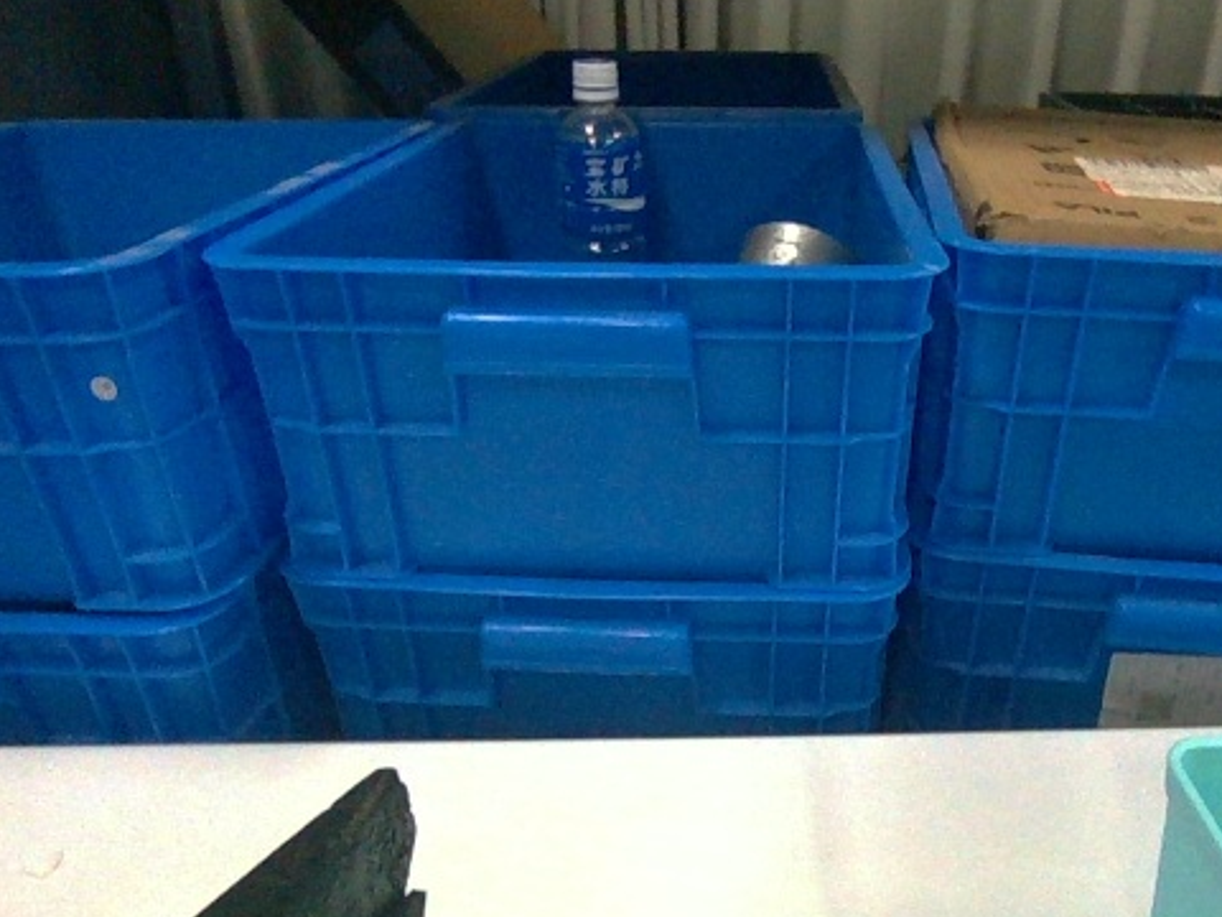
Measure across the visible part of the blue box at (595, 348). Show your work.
Actual span ≈ 29.0 cm
Edge pixels: (247, 345), (916, 351)
Apparent span = √((916 − 247)² + (351 − 345)²) = 669 px
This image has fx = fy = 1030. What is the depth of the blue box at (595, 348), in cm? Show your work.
Depth = focal length × actual span / apparent span = 1030 × 29.0 / 669 = 44.6 cm
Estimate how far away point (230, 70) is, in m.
1.025
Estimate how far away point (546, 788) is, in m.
0.456
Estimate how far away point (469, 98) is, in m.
0.837
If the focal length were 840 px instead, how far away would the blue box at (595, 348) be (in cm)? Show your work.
Depth = focal length × actual span / apparent span = 840 × 29.0 / 669 = 36.4 cm
